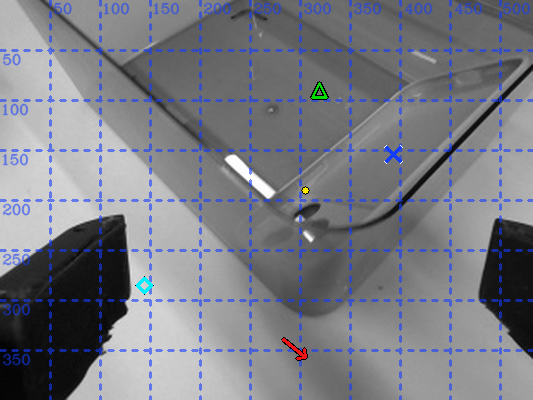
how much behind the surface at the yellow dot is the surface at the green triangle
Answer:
Looks like 4.5 cm.
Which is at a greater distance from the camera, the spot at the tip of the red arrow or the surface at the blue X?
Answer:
The surface at the blue X, by depth.
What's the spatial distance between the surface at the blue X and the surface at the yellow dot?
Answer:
5.0 cm or so.
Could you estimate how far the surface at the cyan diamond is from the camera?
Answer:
The depth is 18.2 cm.
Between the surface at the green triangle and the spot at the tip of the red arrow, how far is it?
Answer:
16.6 cm or so.
